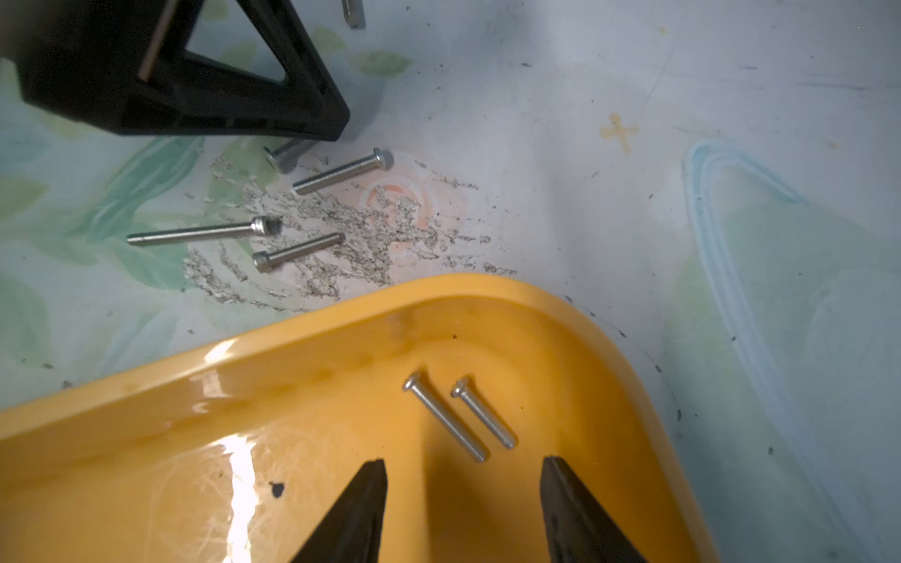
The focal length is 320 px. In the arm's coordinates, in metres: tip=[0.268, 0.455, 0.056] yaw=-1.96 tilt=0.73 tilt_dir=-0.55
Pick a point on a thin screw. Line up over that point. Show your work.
Thin screw: at (414, 385)
Going straight down, the gripper lands at: (443, 446)
Gap right in the image: about -0.014 m
Gap up in the image: about 0.023 m
Image right, in the arm's axes = (cos(yaw), sin(yaw)) = (cos(-1.96), sin(-1.96)) = (-0.379, -0.925)
Image up, in the arm's axes = (-sin(yaw), cos(yaw)) = (0.925, -0.379)
Move = gap right * image right + gap up * image up = -0.014 * (-0.379, -0.925) + 0.023 * (0.925, -0.379) = (0.027, 0.004) m
Target = tip + move = (0.268, 0.455) + (0.027, 0.004) = (0.295, 0.459) m
Length of the move = sqrt(0.027^2 + 0.004^2) = 0.027 m
Lined up already (within 0.02 m)? 0.027 >= 0.02, so no
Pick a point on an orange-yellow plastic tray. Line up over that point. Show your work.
Orange-yellow plastic tray: at (142, 462)
Going straight down, the gripper lands at: (443, 446)
Gap right in the image: about -0.113 m
Gap up in the image: about -0.004 m
Image right, in the arm's axes = (cos(yaw), sin(yaw)) = (cos(-1.96), sin(-1.96)) = (-0.379, -0.925)
Image up, in the arm's axes = (-sin(yaw), cos(yaw)) = (0.925, -0.379)
Move = gap right * image right + gap up * image up = -0.113 * (-0.379, -0.925) + (-0.004) * (0.925, -0.379) = (0.039, 0.106) m
Target = tip + move = (0.268, 0.455) + (0.039, 0.106) = (0.307, 0.561) m
Length of the move = sqrt(0.039^2 + 0.106^2) = 0.113 m
Lined up already (within 0.02 m)? 0.113 >= 0.02, so no
